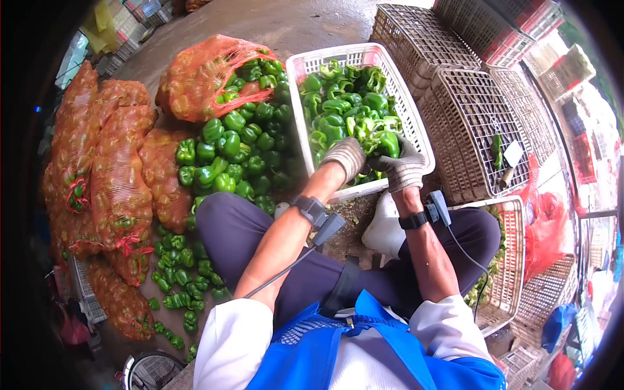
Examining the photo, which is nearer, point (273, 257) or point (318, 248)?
point (273, 257)

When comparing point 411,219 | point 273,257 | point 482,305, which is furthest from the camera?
point 482,305

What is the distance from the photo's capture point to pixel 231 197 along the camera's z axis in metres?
0.334

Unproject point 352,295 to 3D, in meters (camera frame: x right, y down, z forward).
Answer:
(0.045, 0.187, 0.367)

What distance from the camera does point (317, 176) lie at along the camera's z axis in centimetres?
34.4

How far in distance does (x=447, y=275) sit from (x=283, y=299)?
31.6 centimetres

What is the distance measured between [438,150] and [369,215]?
0.411 meters

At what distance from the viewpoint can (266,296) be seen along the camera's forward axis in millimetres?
266

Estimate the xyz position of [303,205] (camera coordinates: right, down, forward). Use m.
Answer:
(-0.041, 0.007, 0.317)

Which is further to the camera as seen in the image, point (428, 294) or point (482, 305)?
point (482, 305)

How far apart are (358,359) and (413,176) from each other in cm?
28.9

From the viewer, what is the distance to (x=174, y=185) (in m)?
0.610

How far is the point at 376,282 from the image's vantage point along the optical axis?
372mm

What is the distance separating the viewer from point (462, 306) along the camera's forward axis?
0.250 metres

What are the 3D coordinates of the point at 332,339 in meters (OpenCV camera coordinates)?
(0.004, 0.143, 0.171)

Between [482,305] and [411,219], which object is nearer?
[411,219]

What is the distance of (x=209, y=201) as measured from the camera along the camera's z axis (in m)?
0.303

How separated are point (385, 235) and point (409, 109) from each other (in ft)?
1.283

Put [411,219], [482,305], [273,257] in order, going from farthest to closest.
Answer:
[482,305] → [411,219] → [273,257]

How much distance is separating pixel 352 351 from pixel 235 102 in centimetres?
75.2

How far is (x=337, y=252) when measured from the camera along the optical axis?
76.2 cm

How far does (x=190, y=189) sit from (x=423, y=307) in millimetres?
834

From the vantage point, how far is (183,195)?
656mm
